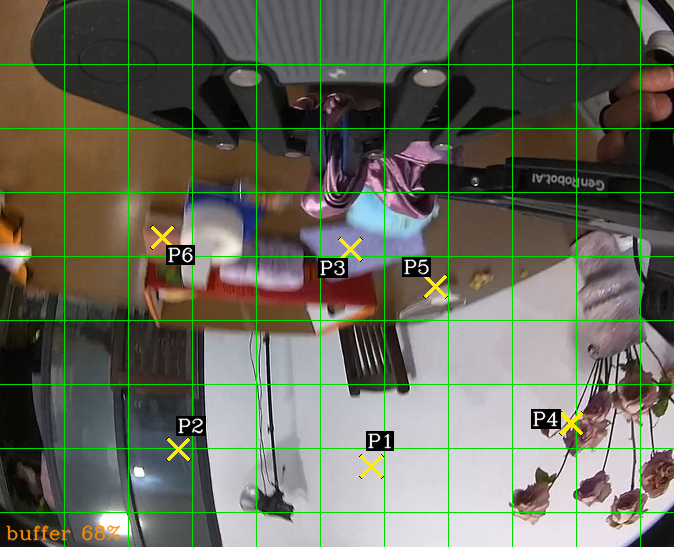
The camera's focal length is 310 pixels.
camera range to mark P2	1519 mm
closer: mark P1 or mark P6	mark P6
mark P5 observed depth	638 mm
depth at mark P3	378 mm
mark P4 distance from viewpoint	469 mm
